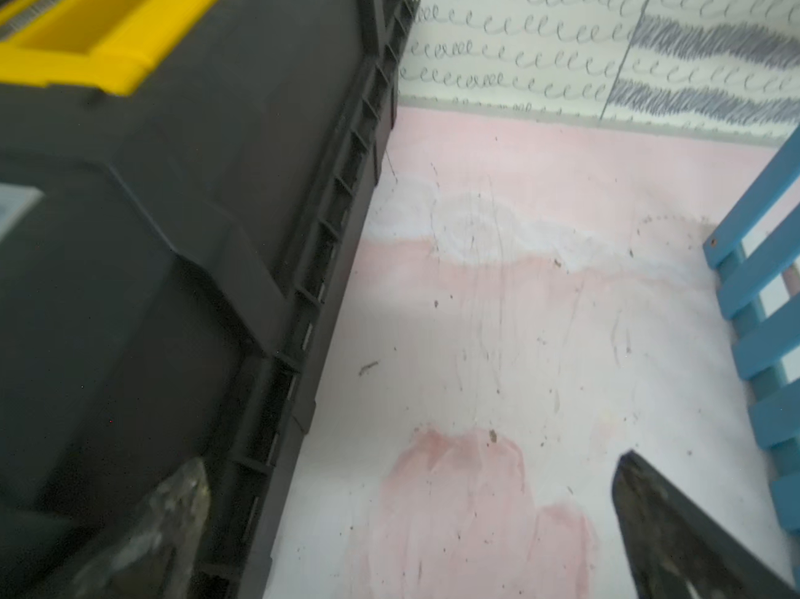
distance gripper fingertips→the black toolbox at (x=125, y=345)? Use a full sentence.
The separation between the fingertips and the black toolbox at (x=125, y=345) measures 0.070 m.
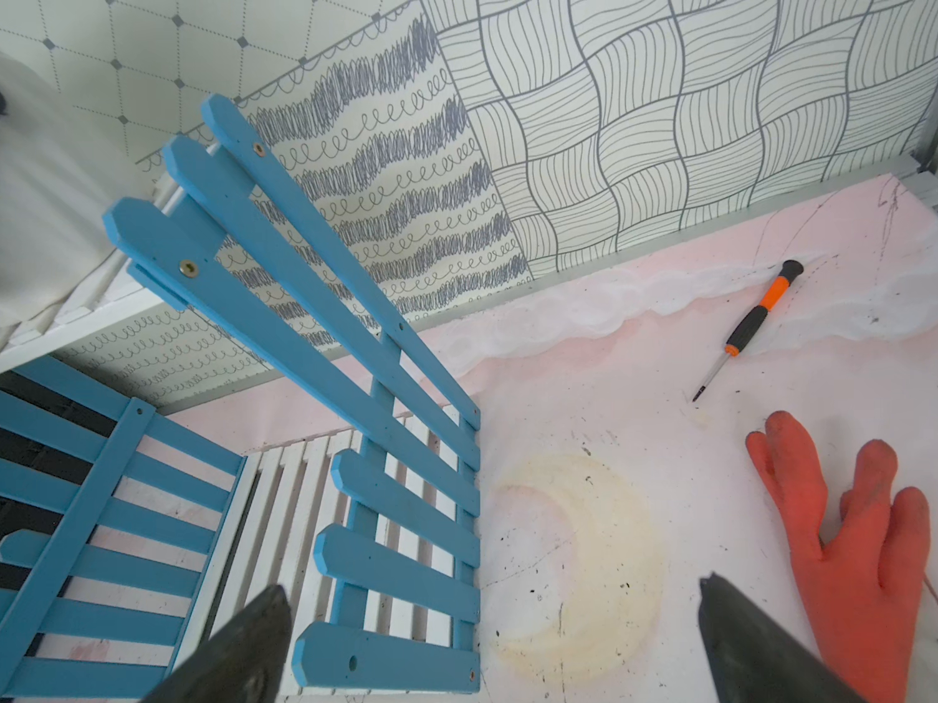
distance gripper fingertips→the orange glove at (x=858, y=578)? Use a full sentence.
The separation between the fingertips and the orange glove at (x=858, y=578) measures 0.238 m.
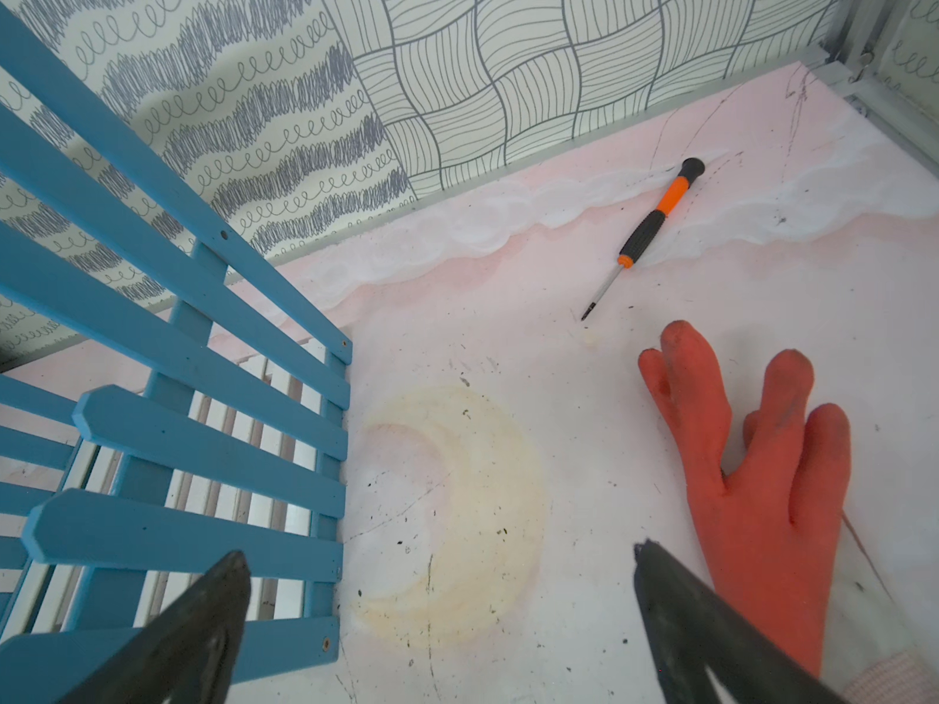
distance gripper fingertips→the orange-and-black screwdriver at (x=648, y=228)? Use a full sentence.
The separation between the fingertips and the orange-and-black screwdriver at (x=648, y=228) measures 0.270 m.
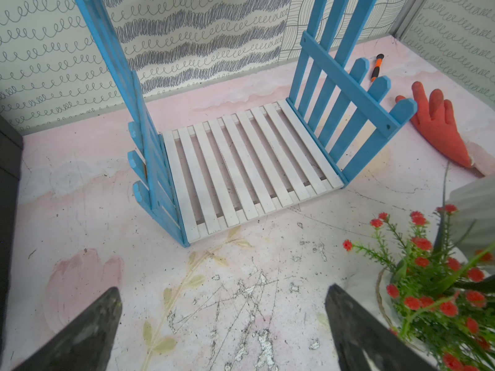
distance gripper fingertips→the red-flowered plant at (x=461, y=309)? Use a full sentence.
The separation between the fingertips and the red-flowered plant at (x=461, y=309) measures 0.187 m.
